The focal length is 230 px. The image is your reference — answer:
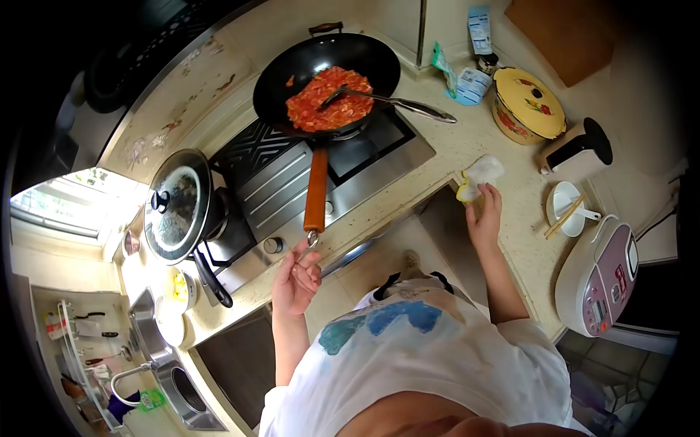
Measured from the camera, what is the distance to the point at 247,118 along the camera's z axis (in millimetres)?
641

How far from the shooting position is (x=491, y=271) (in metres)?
0.373

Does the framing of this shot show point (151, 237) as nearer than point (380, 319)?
No

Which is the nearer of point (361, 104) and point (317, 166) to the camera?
point (317, 166)

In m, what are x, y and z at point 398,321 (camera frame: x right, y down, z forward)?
(0.061, 0.127, 0.276)

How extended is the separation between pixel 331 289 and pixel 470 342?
40.92 inches

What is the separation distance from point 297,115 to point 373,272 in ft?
3.191

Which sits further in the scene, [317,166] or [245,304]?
[245,304]

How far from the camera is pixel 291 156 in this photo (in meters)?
0.584

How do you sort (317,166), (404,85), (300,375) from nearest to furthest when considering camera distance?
(300,375)
(317,166)
(404,85)

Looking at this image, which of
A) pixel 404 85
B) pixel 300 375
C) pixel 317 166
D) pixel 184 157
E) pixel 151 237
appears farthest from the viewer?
pixel 404 85

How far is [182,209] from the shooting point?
0.440m

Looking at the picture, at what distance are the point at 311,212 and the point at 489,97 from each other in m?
0.644

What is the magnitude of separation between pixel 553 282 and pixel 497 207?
0.344m

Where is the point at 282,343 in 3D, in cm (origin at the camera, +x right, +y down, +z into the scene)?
(-12.5, 20.8, 34.3)

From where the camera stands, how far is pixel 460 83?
1.786ft

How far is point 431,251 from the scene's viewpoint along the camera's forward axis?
1320mm

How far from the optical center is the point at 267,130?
595mm

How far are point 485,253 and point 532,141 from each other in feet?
1.374

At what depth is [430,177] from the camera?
0.520 metres

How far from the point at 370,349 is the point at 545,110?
2.181 ft

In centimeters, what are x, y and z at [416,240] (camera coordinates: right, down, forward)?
(38.9, 9.0, 134.0)

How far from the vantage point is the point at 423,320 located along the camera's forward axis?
25.5 cm
